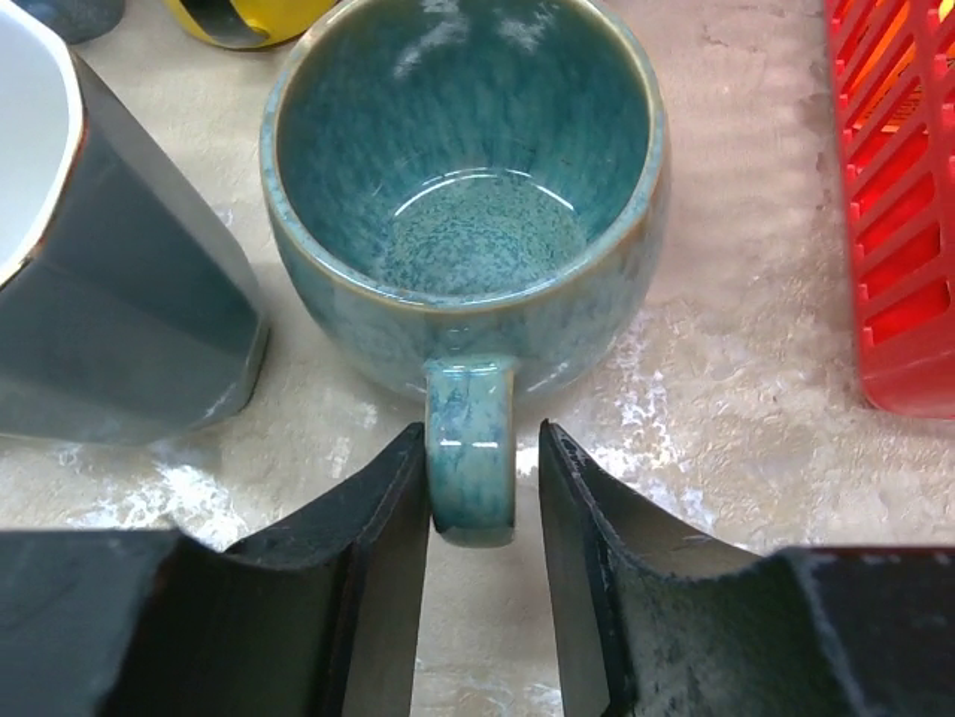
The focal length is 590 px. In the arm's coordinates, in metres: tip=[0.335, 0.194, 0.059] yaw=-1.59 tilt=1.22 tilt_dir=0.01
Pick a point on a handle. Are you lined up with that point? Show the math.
Handle: at (469, 418)
Where the gripper would land if lowered straight down: (483, 438)
Gap right in the image ≈ -0.001 m
Gap up in the image ≈ -0.001 m
Image right, in the arm's axes = (cos(yaw), sin(yaw)) = (cos(-1.59), sin(-1.59)) = (-0.019, -1.000)
Image up, in the arm's axes = (-sin(yaw), cos(yaw)) = (1.000, -0.019)
Move = gap right × image right + gap up × image up = -0.001 × (-0.019, -1.000) + (-0.001) × (1.000, -0.019) = (-0.001, 0.001) m
Target = tip + move = (0.335, 0.194) + (-0.001, 0.001) = (0.334, 0.195) m
Length of the move = √((-0.001)² + 0.001²) = 0.001 m
Lined up (within 0.02 m)? 0.001 < 0.02, so yes
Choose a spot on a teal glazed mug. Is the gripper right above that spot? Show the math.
Teal glazed mug: at (466, 153)
Where the gripper would land if lowered straight down: (483, 438)
Gap right in the image ≈ -0.008 m
Gap up in the image ≈ 0.102 m
Image right, in the arm's axes = (cos(yaw), sin(yaw)) = (cos(-1.59), sin(-1.59)) = (-0.019, -1.000)
Image up, in the arm's axes = (-sin(yaw), cos(yaw)) = (1.000, -0.019)
Move = gap right × image right + gap up × image up = -0.008 × (-0.019, -1.000) + 0.102 × (1.000, -0.019) = (0.102, 0.006) m
Target = tip + move = (0.335, 0.194) + (0.102, 0.006) = (0.437, 0.200) m
Length of the move = √(0.102² + 0.006²) = 0.102 m
Lined up (within 0.02 m)? 0.102 ≥ 0.02, so no
